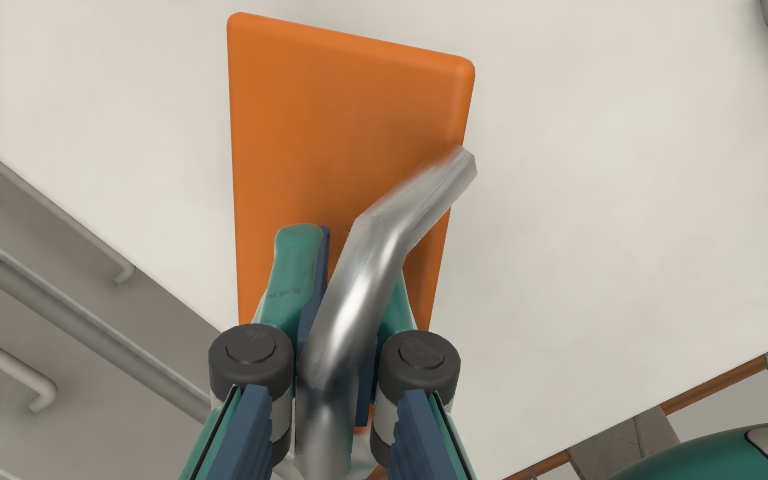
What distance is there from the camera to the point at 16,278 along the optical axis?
659 millimetres

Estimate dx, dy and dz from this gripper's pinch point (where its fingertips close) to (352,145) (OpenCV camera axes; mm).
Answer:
(3, -39, 10)

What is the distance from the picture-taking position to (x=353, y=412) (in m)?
0.100

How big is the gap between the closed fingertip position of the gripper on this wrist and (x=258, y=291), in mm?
59

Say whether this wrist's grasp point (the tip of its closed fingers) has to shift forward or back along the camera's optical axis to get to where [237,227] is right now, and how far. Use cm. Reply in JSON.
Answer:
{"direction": "forward", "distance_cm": 4.2}

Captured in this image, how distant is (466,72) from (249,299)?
108mm

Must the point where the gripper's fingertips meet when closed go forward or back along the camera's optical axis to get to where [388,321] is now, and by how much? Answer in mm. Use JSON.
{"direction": "back", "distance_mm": 26}

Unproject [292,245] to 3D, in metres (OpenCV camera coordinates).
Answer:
(-0.021, 0.001, 0.130)

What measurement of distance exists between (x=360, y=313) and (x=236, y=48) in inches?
3.55

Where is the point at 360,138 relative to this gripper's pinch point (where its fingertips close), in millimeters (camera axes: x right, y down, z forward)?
(6, -40, 8)

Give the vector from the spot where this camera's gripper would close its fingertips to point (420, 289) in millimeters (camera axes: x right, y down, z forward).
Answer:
(22, 0, 21)

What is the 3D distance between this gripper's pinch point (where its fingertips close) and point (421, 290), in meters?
0.030

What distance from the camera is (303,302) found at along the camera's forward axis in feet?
0.367

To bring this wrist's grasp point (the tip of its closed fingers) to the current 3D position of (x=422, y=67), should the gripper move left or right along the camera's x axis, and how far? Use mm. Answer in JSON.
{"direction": "right", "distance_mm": 21}

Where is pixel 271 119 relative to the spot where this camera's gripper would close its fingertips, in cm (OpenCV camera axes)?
(-1.9, -4.7, 1.8)

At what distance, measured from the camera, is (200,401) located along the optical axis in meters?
0.783

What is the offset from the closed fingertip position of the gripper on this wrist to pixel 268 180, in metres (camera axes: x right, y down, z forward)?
(-0.022, -0.031, 0.028)

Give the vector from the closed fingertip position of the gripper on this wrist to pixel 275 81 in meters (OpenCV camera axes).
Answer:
(-0.017, -0.056, 0.012)

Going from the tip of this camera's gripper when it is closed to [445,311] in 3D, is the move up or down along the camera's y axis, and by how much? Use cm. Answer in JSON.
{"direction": "down", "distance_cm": 2.3}
